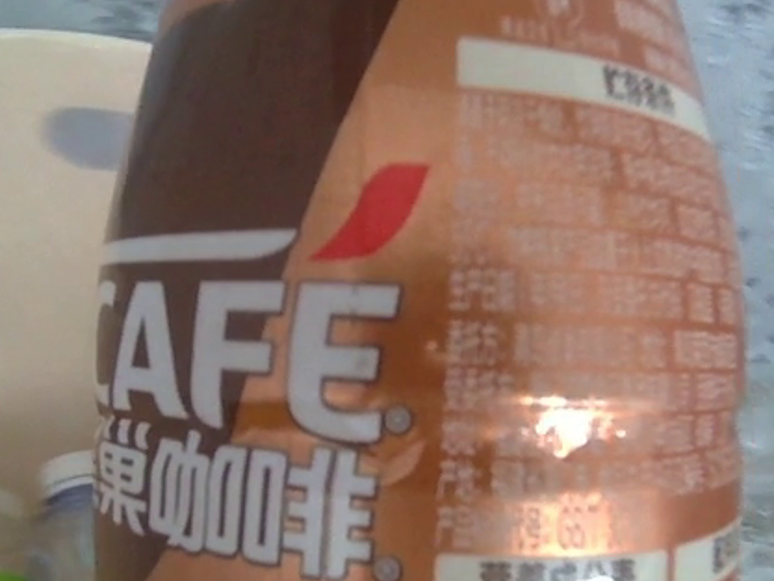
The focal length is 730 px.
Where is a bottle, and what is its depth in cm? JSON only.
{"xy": [418, 381], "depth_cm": 5.3}
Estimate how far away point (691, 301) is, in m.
0.062
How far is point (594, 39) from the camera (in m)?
0.061
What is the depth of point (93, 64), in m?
0.236
